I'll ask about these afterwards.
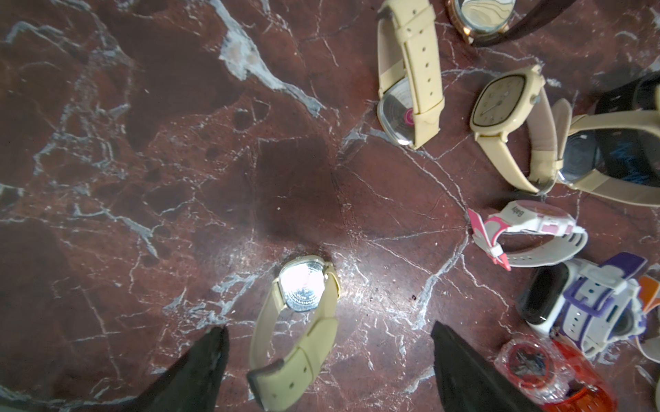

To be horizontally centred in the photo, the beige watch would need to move left.
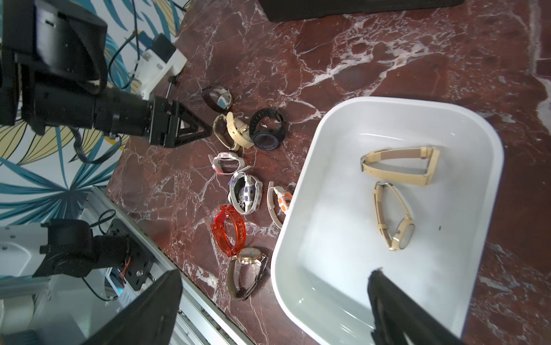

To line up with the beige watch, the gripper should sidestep right.
